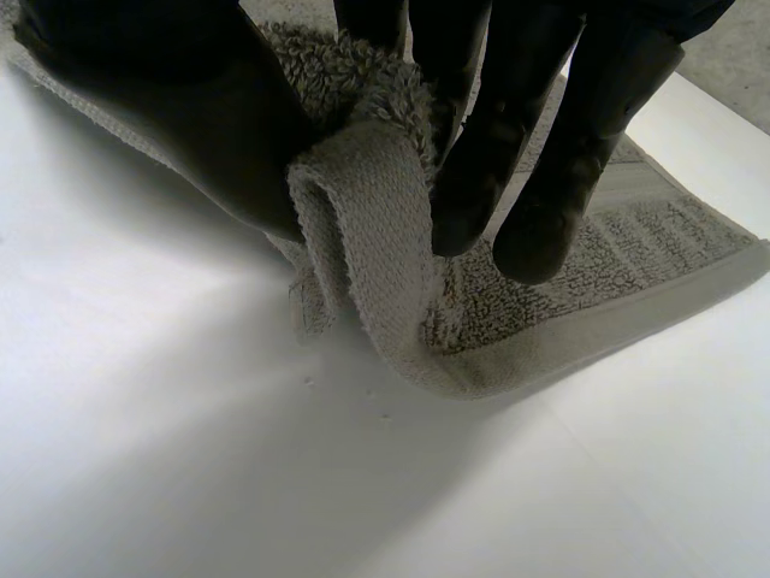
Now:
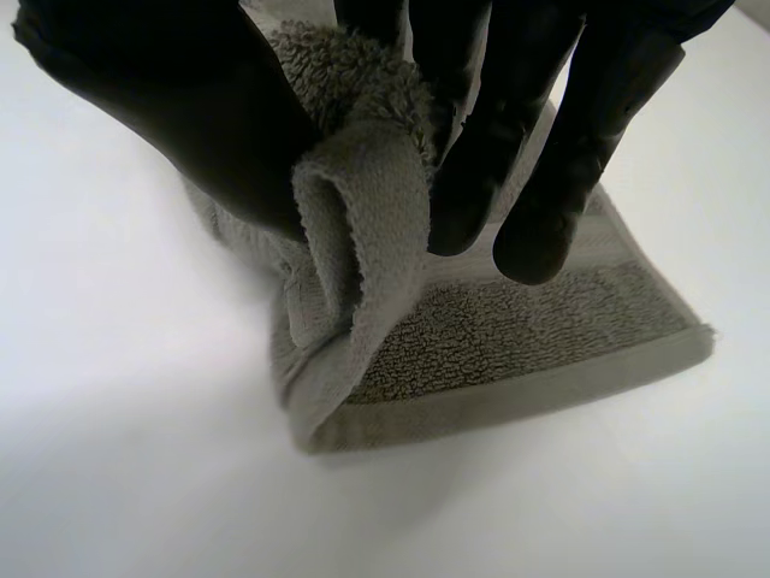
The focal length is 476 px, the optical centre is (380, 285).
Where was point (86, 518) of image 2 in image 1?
out of view
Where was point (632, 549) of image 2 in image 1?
out of view
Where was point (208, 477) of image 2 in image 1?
out of view
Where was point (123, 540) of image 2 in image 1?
out of view
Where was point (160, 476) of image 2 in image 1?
out of view
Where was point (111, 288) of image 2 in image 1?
out of view
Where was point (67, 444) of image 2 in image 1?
out of view
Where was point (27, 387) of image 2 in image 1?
out of view
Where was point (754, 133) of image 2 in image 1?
[679, 135]
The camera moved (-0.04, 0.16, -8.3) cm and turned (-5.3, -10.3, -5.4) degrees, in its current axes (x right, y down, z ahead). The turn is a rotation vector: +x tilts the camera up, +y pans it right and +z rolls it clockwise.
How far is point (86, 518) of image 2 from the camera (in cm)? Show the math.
Match in image 1: out of view, so can't triangulate
Estimated depth ≈ 17.4 cm
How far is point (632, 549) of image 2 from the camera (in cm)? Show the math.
Match in image 1: out of view, so can't triangulate
Estimated depth ≈ 20.2 cm
